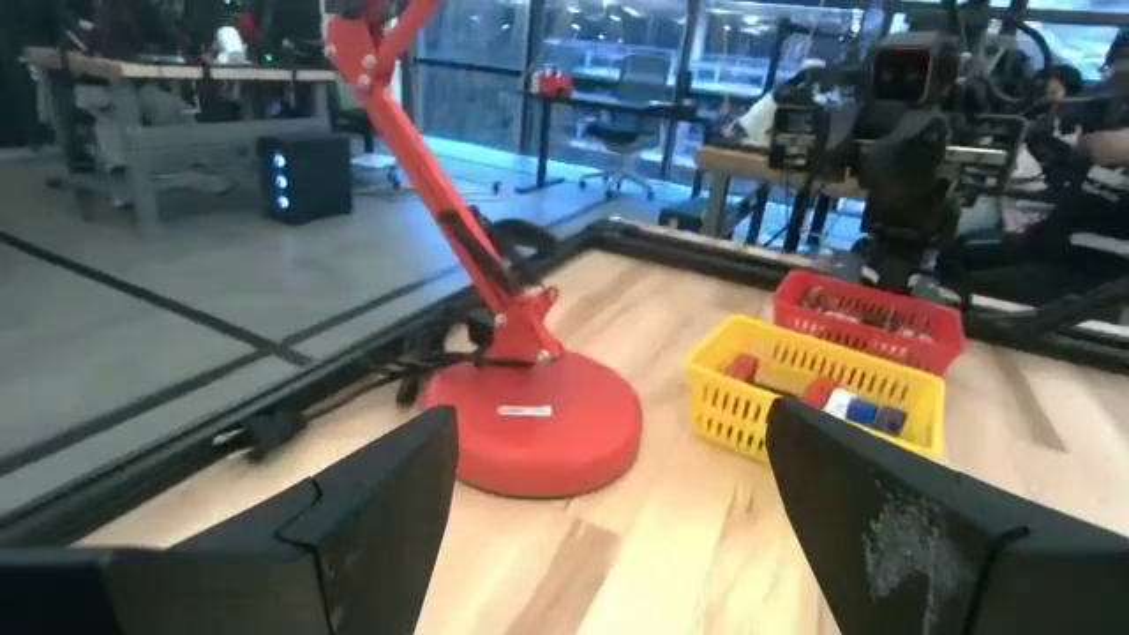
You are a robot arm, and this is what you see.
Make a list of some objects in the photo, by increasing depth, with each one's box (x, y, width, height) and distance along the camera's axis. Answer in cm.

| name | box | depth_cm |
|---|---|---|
| wooden workbench | [85, 252, 1044, 383] | 31.4 |
| red desk lamp | [326, 0, 316, 497] | 35.1 |
| yellow plastic basket | [688, 316, 256, 146] | 36.9 |
| red block | [803, 377, 35, 32] | 40.8 |
| red block | [725, 353, 34, 28] | 43.8 |
| black computer tower | [258, 132, 95, 94] | 357.0 |
| office chair | [580, 55, 92, 144] | 402.3 |

